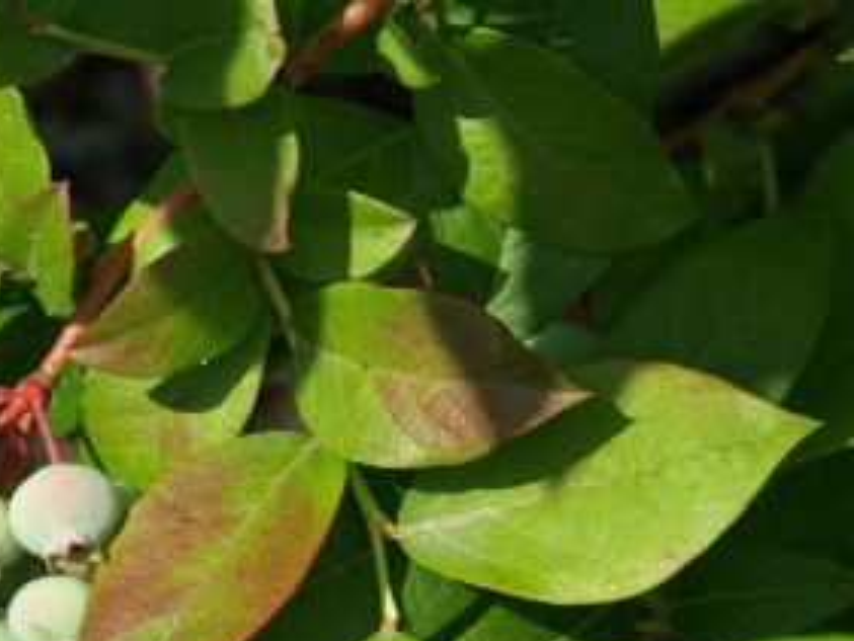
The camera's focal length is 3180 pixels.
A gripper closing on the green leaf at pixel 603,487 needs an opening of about 0.9 inches.
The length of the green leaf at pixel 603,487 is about 1.7 inches.
